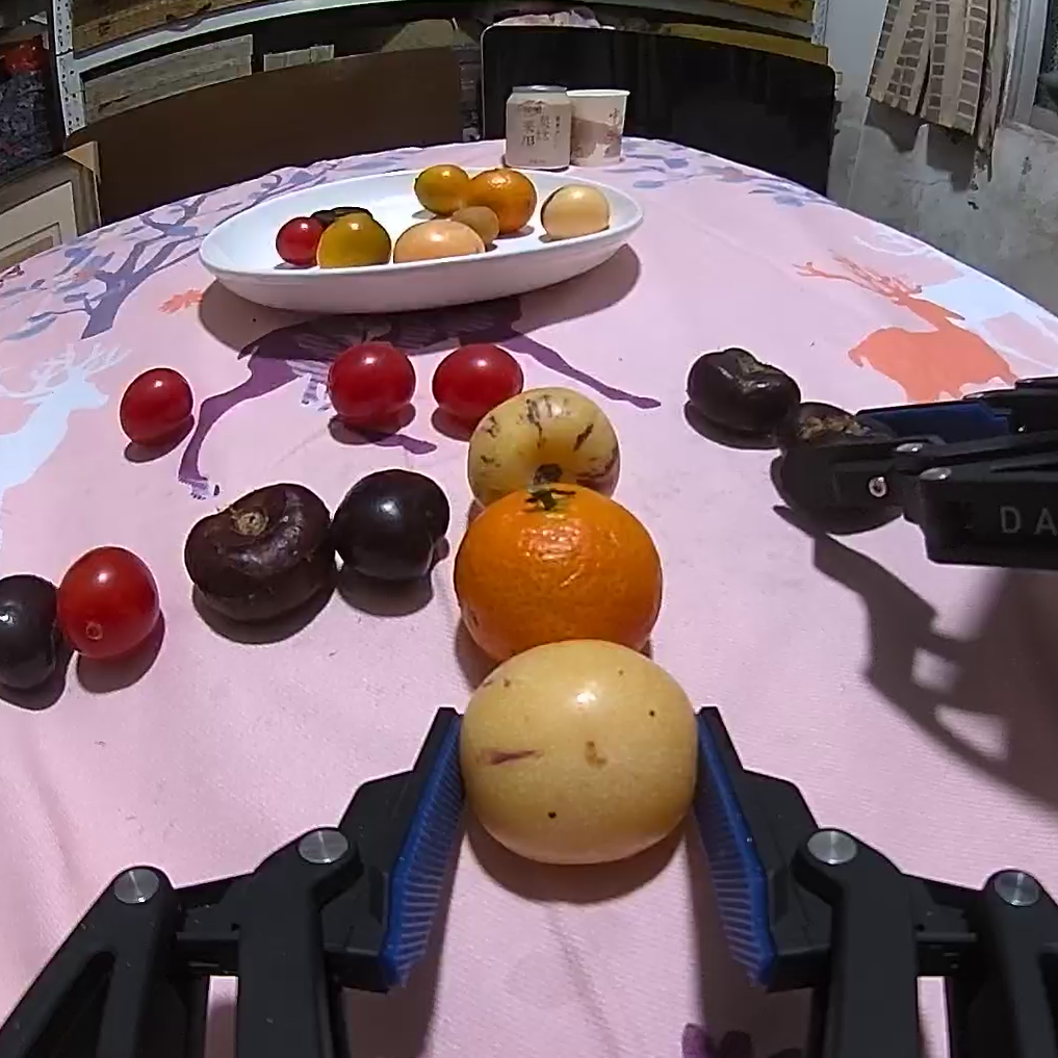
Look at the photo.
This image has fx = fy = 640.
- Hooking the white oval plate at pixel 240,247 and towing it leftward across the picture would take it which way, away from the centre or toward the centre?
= away from the centre
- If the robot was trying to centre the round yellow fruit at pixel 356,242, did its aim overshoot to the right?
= yes
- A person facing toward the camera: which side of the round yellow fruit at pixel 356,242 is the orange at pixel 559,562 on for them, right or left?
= left
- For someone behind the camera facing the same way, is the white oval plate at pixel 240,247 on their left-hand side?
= yes
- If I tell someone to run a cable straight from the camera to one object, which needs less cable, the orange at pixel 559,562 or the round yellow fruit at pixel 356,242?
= the orange
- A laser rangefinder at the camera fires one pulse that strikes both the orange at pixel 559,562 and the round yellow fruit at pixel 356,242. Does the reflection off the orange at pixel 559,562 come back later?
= no
